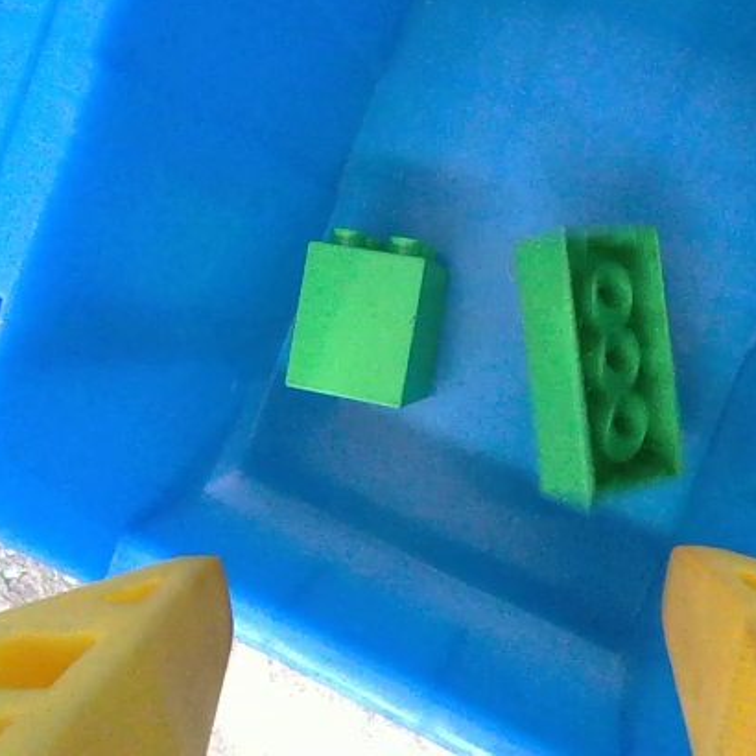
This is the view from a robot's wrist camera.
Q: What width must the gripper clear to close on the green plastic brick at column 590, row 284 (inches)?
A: Probably around 1.4in.
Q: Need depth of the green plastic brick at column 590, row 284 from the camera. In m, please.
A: It's roughly 0.170m from the lens.
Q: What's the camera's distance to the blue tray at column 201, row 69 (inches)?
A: I'd estimate 5.4in.
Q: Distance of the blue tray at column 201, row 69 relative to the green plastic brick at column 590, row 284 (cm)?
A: About 9.6cm.
